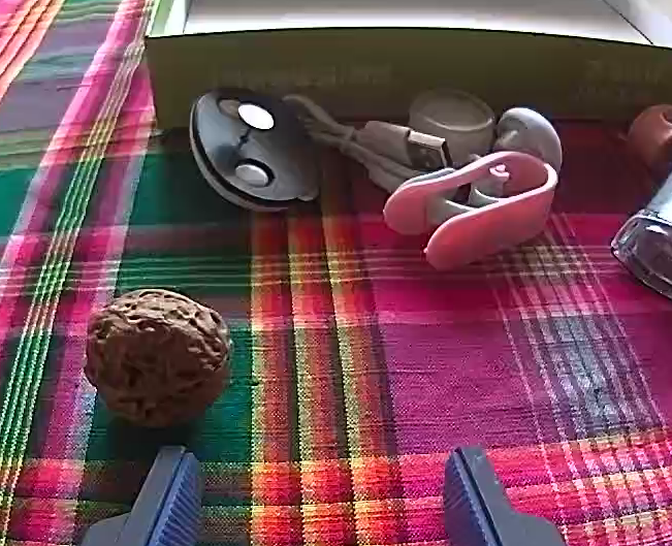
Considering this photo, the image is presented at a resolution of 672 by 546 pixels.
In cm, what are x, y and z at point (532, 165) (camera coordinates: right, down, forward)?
(5.7, -3.2, 17.8)

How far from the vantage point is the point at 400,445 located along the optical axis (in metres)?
0.131

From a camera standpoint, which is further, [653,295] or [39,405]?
[653,295]

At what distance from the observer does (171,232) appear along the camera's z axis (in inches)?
7.01

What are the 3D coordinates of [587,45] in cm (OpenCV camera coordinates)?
(8.8, -8.0, 20.1)

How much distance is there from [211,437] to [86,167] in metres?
0.115

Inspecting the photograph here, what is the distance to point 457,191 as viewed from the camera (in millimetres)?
173

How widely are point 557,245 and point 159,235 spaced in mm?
115

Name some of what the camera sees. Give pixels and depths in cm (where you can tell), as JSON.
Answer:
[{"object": "black round case", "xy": [255, 154], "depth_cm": 17.8}, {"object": "grey cable", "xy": [384, 143]}, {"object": "open green box", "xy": [425, 14]}, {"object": "lone walnut", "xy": [159, 355], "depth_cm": 11.8}]

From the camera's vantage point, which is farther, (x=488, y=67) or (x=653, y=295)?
(x=488, y=67)

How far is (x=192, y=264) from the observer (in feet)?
0.555

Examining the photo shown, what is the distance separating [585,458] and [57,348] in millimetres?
128

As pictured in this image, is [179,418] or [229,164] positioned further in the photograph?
[229,164]

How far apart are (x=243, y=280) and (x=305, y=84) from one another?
7.6cm

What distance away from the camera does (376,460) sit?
128 millimetres

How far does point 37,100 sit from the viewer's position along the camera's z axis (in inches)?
9.28

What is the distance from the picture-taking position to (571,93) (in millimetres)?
216

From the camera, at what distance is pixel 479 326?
6.11 inches
